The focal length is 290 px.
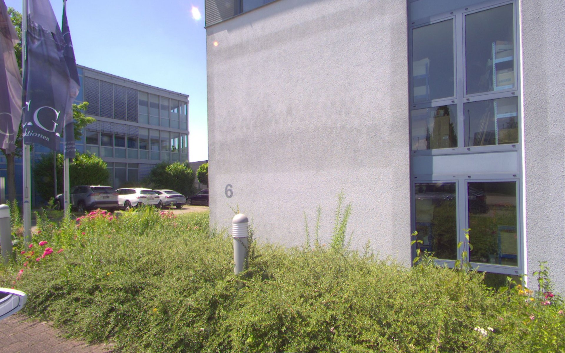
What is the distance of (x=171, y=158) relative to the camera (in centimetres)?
3246

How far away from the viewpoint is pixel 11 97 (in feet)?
21.9

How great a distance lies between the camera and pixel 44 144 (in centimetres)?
561

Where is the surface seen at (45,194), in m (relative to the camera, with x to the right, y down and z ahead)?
(-16.79, 0.87, 20.45)

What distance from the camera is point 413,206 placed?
6.19 m

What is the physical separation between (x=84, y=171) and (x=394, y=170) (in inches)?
907

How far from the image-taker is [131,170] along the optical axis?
2899 cm

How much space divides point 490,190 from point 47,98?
1227 centimetres

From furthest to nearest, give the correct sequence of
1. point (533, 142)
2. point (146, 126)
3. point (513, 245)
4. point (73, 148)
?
1. point (146, 126)
2. point (73, 148)
3. point (513, 245)
4. point (533, 142)

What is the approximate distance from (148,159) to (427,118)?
97.1 feet

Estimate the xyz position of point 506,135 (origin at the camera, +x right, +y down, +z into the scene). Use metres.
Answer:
(4.32, -0.86, 5.57)

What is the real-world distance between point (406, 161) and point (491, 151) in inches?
59.4

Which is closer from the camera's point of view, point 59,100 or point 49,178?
point 59,100

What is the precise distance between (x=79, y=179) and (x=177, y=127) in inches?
535

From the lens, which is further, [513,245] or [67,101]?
[67,101]

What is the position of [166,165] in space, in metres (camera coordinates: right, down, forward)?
(-11.42, -1.55, 28.49)

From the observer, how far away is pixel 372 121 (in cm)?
647

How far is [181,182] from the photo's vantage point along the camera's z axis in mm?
28542

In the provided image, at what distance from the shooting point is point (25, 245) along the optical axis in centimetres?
586

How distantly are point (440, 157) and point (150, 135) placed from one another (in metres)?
30.3

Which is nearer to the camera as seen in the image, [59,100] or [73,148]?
[59,100]

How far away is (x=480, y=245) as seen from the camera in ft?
31.6

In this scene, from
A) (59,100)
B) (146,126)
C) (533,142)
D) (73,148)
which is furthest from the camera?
(146,126)
